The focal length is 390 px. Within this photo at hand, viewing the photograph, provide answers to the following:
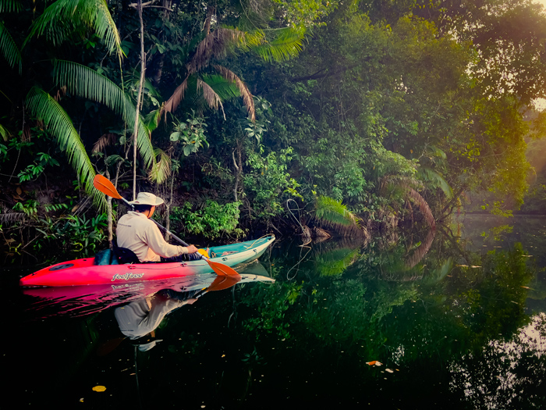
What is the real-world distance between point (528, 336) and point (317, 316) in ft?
7.10

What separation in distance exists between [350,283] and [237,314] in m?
2.45

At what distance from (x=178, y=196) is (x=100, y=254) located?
489 centimetres

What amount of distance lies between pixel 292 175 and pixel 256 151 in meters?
1.84

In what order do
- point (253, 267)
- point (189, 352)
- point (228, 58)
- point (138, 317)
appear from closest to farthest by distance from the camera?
1. point (189, 352)
2. point (138, 317)
3. point (253, 267)
4. point (228, 58)

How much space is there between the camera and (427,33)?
13.5 meters

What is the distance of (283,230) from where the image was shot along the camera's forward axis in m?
11.7

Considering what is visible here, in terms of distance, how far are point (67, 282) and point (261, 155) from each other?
8019 millimetres

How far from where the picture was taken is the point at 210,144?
10.9 m

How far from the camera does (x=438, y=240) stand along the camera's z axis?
12414mm

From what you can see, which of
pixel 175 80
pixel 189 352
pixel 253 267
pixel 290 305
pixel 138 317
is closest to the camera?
pixel 189 352

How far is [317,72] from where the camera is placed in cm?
1275

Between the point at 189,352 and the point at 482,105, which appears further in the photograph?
the point at 482,105

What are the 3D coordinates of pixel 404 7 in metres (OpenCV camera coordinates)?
(5.05, -7.58, 14.87)

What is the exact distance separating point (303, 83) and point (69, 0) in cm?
870

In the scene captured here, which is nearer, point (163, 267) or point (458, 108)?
point (163, 267)

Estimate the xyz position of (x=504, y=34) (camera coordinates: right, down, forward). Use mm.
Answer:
(9355, -6878, 15664)

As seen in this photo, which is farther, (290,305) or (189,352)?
(290,305)

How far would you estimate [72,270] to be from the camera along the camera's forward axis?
4.90 m

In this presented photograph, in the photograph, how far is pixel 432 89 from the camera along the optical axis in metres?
14.2

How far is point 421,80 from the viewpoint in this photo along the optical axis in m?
13.7

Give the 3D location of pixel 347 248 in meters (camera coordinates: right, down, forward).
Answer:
(1.94, 1.14, 10.09)

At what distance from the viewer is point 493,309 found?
4.88 m
